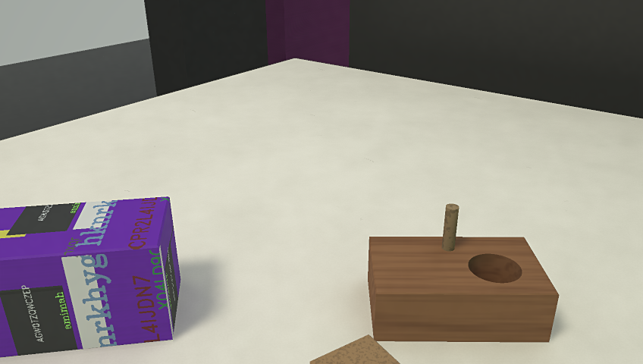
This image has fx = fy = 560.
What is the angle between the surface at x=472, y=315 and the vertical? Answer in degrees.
0
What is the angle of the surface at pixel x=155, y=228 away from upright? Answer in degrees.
90
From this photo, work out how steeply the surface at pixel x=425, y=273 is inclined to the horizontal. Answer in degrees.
0
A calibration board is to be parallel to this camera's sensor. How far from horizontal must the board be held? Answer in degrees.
65
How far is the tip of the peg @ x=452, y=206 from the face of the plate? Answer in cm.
2
